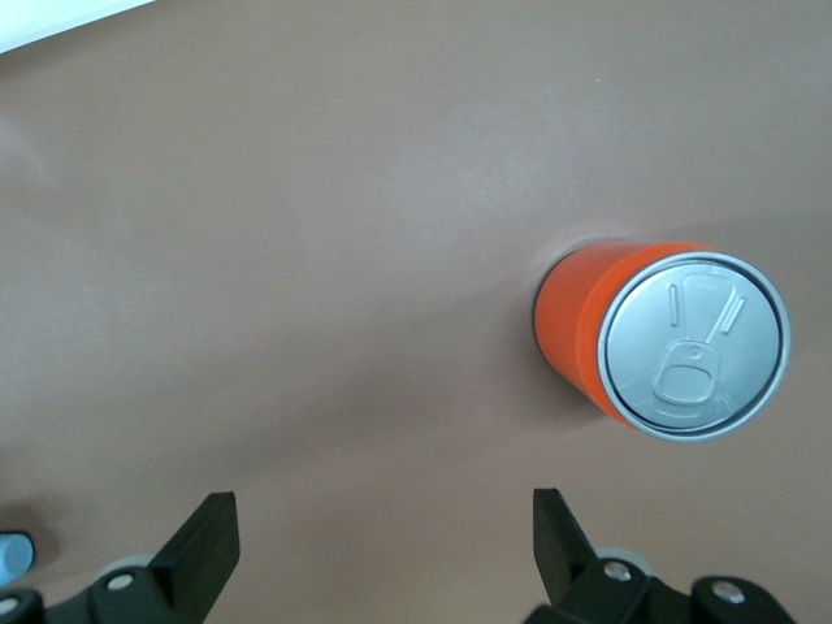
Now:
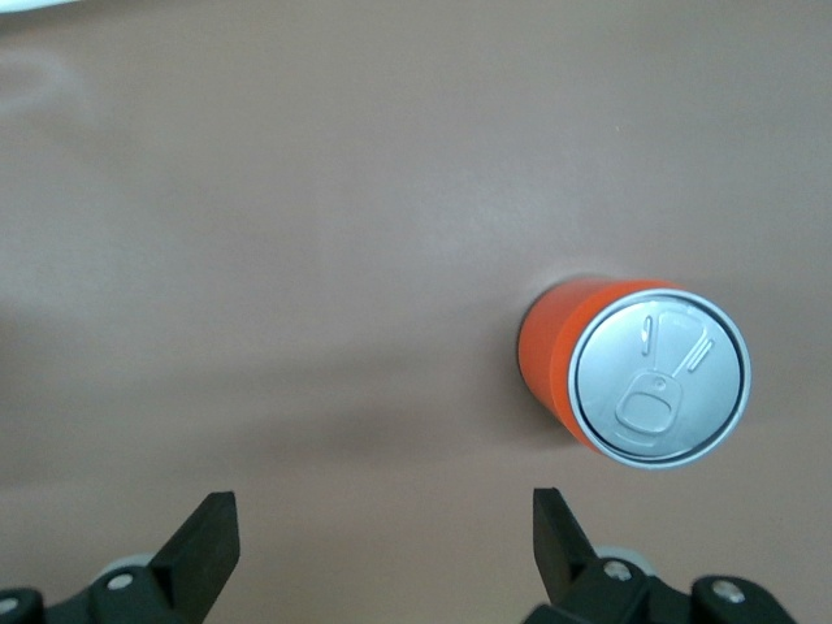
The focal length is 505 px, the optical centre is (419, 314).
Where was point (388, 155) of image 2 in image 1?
[363, 155]
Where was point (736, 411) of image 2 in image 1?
[779, 365]
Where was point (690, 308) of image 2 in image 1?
[715, 268]
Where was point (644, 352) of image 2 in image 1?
[673, 323]
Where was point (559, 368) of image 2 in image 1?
[587, 353]
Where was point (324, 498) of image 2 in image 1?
[367, 514]
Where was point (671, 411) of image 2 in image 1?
[711, 378]
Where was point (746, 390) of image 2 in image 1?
[787, 343]
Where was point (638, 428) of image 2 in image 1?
[679, 401]
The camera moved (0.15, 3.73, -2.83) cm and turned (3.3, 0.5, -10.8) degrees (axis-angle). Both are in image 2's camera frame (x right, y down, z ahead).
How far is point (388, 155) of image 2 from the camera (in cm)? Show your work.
Match in image 1: (363, 155)
Lens distortion: small
With the camera's turn undone = (363, 155) rotated by (-3.3, -0.5, 10.8) degrees = (387, 178)
Disparity in y = 178 - 155 = 23 px
Pixels from centre = 178 - 314 = -136 px
Depth = (focal length * move down - pixels from centre * move ahead) / disparity = (505 * 3.73 - (-136) * (-2.83)) / 23 = (1883.65 - 384.88) / 23 = 1498.77 / 23 = 65.2 cm
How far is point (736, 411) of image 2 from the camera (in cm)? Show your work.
Match in image 1: (779, 365)
Lens distortion: small
With the camera's turn undone = (779, 365) rotated by (-3.3, -0.5, 10.8) degrees = (758, 461)
Disparity in y = 461 - 411 = 50 px
Pixels from centre = 461 - 314 = 147 px
Depth = (focal length * move down - pixels from centre * move ahead) / disparity = (505 * 3.73 - 147 * (-2.83)) / 50 = (1883.65 - (-416.01)) / 50 = 2299.66 / 50 = 46.0 cm
